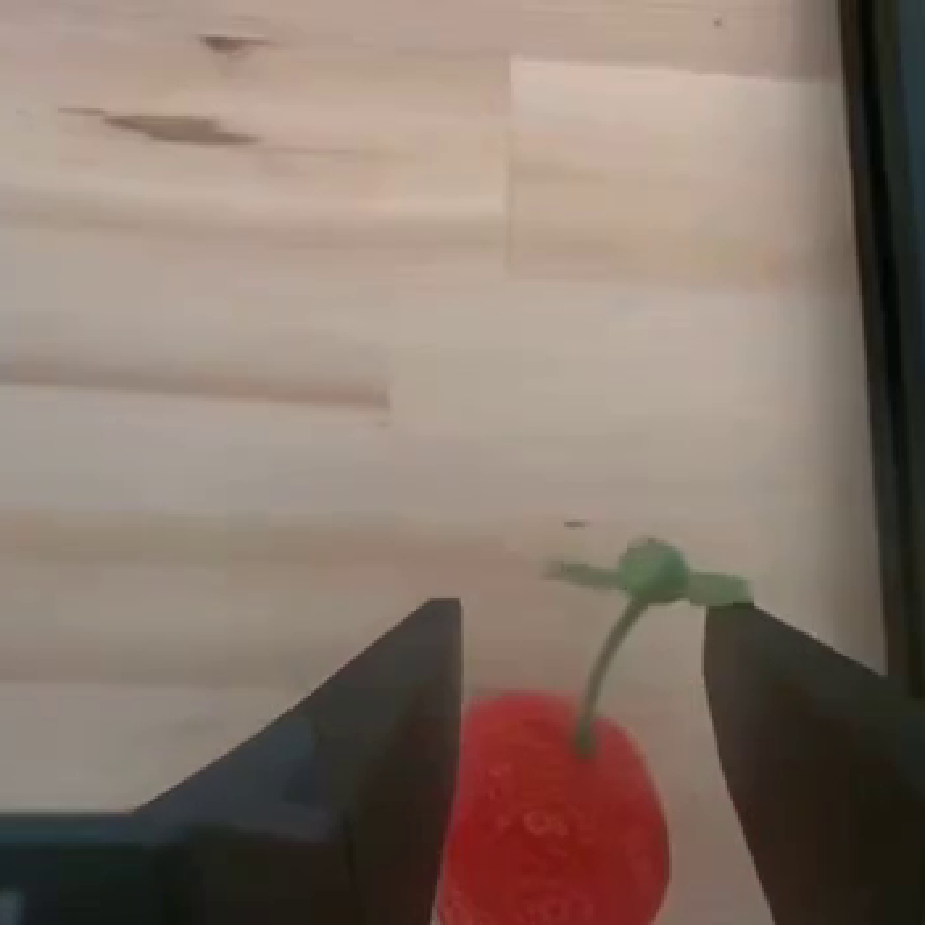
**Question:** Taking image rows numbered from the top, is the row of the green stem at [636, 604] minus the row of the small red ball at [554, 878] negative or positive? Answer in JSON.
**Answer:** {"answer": "negative"}

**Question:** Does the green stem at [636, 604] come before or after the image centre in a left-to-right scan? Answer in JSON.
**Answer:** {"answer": "after"}

